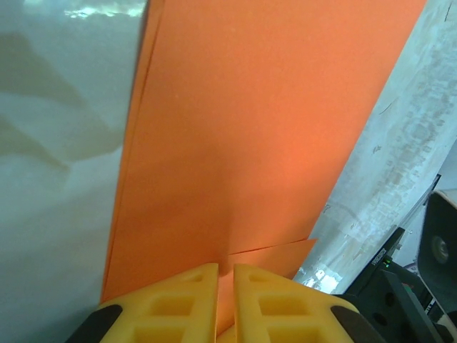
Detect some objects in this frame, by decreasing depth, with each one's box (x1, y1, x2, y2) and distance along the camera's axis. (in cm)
- orange paper sheet: [217, 239, 315, 334]; 13.5 cm
- black speaker: [417, 192, 457, 313]; 10.1 cm
- orange paper sheet: [102, 0, 425, 300]; 7.1 cm

